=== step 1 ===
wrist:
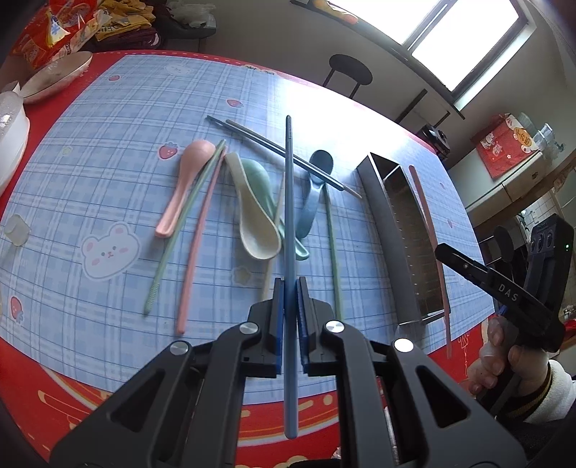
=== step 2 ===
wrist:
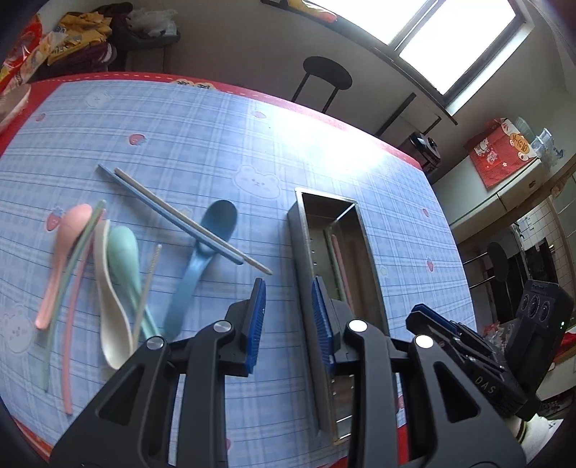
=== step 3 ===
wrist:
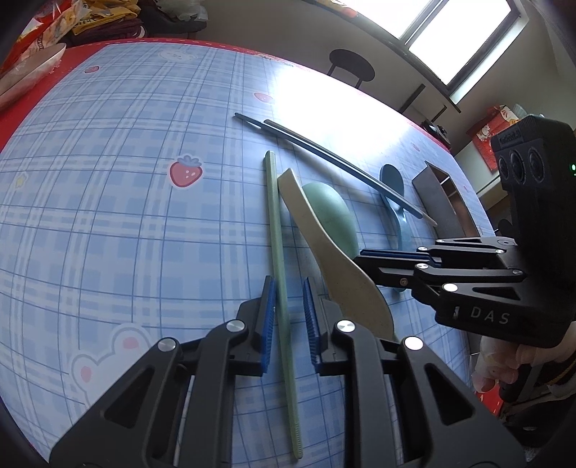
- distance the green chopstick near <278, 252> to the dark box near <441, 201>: 25 centimeters
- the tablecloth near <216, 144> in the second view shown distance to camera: 29 centimeters
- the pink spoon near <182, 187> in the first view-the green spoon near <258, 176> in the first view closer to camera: The pink spoon
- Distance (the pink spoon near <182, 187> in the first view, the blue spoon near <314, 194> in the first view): 15 centimeters
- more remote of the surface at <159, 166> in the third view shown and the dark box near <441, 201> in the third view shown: The dark box near <441, 201> in the third view shown
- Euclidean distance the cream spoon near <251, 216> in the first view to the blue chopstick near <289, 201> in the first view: 9 centimeters
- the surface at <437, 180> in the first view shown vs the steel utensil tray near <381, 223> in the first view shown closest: The steel utensil tray near <381, 223> in the first view shown
